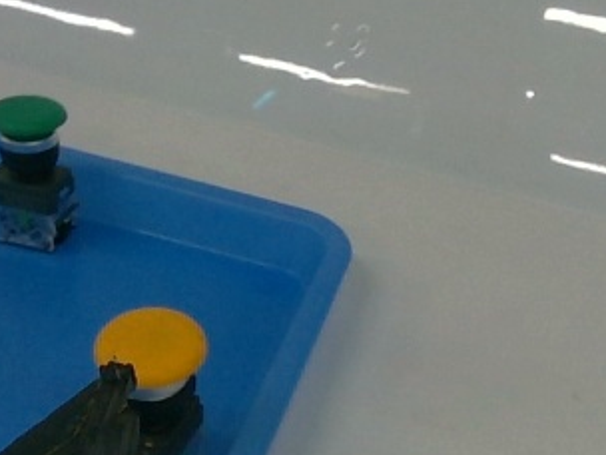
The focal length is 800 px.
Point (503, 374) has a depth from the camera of 15.9 in.
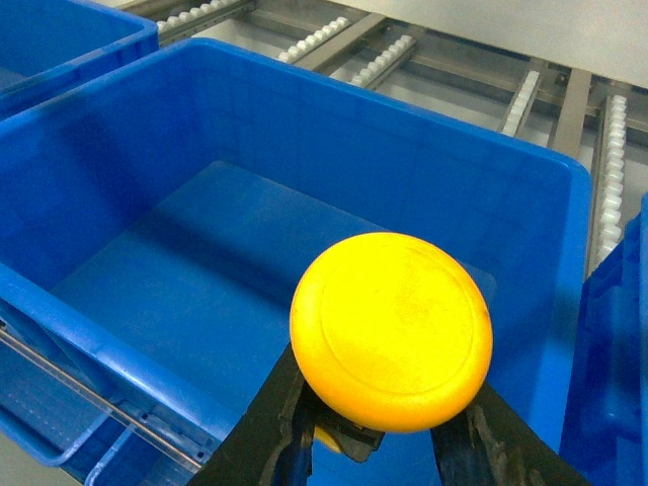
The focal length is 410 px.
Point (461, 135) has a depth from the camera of 14.3 in.
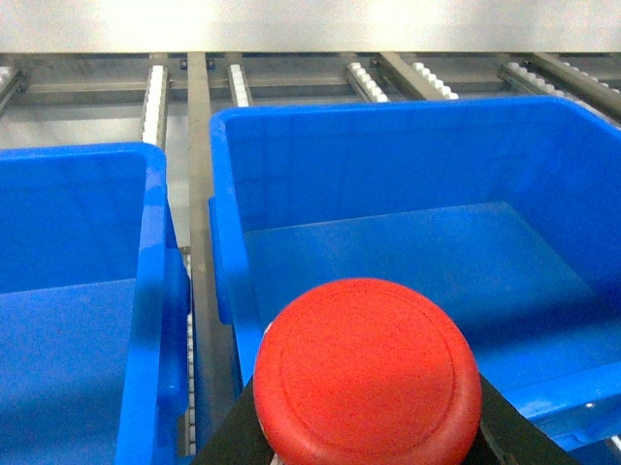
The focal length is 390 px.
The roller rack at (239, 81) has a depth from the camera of 33.0 in.
